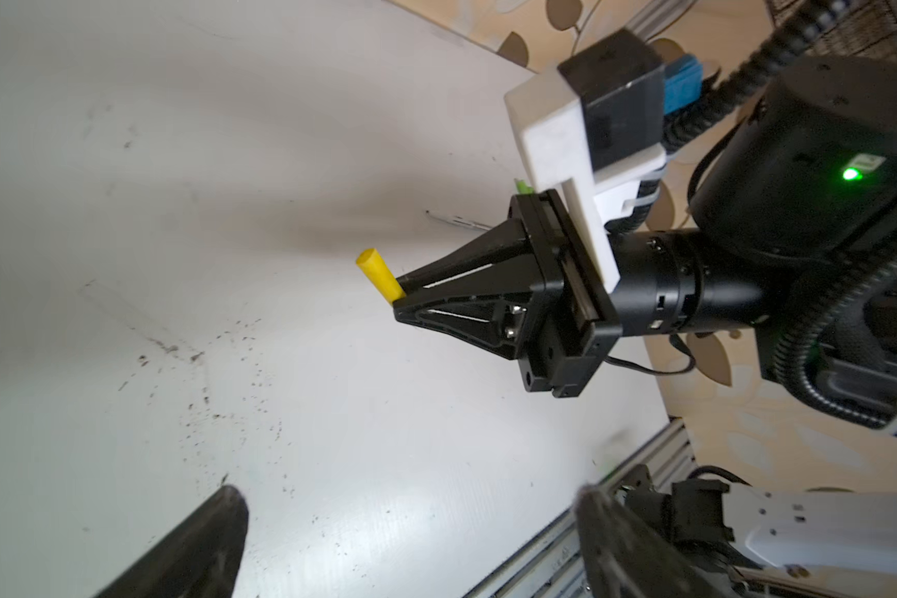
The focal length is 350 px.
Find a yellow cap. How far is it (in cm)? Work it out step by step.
Position in the image: (370, 263)
Opposite edges: (362, 252), (400, 298)
Apparent size = sqrt((400 - 362)^2 + (298 - 252)^2) = 60 px
Physical size: about 3.3 cm
Distance from the camera = focal length * physical size / apparent size = 350 * 3.3 / 60 = 19.2 cm
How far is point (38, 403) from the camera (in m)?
0.214
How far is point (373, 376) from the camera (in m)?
0.346
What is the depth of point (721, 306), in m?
0.175
